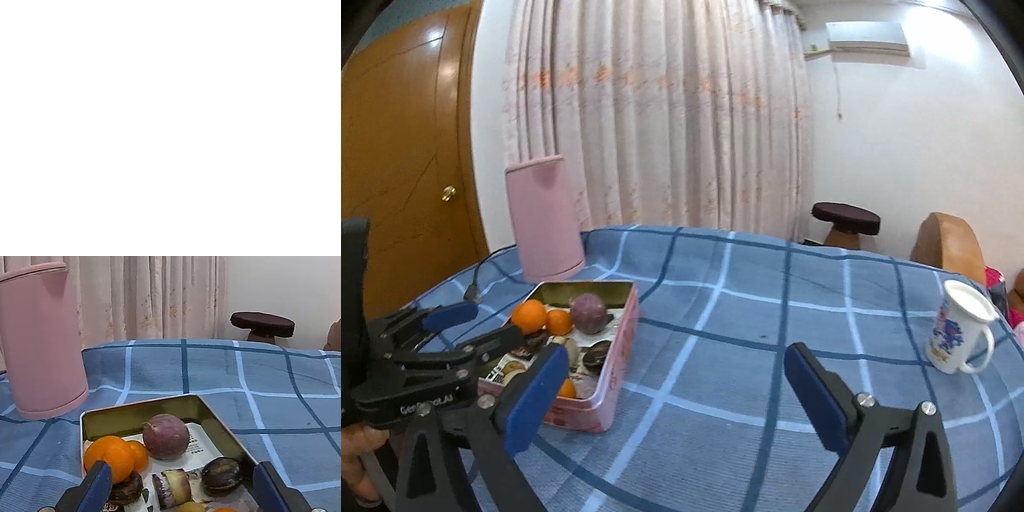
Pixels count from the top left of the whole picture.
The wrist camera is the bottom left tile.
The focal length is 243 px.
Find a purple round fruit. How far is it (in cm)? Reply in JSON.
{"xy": [165, 436], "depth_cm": 24.4}
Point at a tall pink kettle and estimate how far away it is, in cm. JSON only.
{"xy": [39, 343], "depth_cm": 29.0}
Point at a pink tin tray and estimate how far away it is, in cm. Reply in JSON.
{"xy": [220, 428], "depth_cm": 26.2}
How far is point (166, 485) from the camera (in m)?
0.200
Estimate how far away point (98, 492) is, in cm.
9.6
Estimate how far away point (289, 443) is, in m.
0.294
